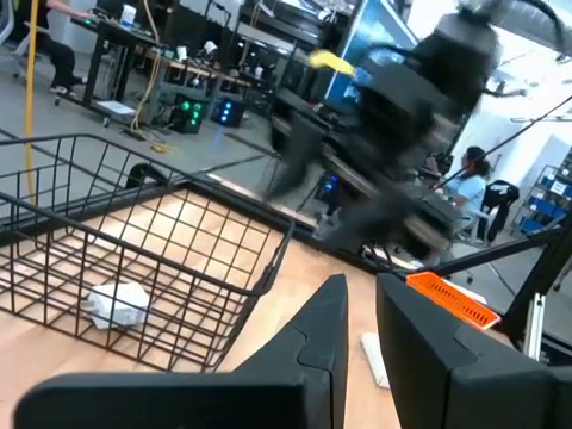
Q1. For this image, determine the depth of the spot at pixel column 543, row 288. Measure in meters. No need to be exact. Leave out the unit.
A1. 0.68

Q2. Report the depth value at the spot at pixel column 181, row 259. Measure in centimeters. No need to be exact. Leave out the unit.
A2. 53

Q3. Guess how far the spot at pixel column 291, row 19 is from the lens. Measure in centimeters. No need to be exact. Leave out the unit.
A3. 468

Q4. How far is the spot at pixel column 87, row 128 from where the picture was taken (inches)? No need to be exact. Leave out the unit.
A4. 142

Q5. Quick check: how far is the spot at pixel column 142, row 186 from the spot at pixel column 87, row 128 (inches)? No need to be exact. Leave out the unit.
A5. 133

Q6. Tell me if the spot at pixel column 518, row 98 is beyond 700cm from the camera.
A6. no

